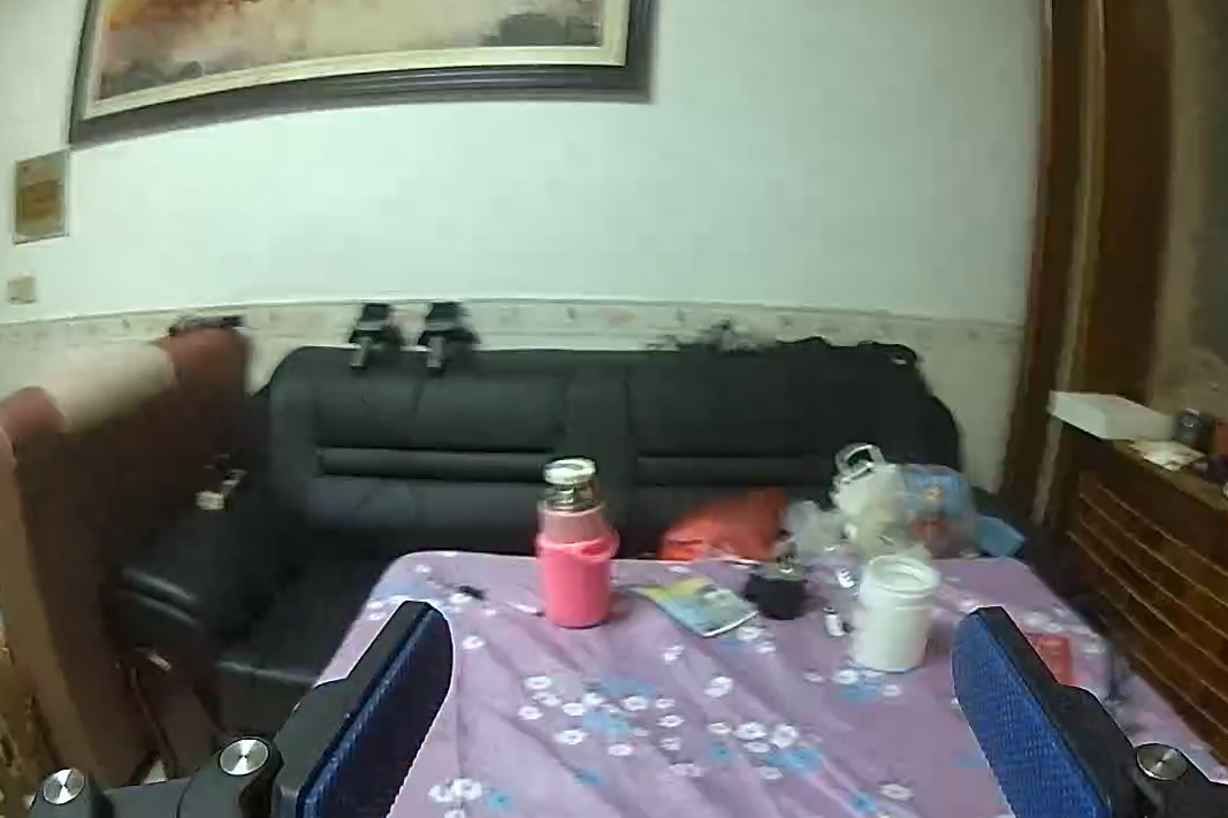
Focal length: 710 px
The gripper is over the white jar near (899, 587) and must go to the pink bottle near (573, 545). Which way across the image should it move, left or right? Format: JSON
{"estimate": "left"}
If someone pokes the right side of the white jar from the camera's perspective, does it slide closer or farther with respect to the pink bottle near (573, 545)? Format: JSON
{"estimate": "closer"}
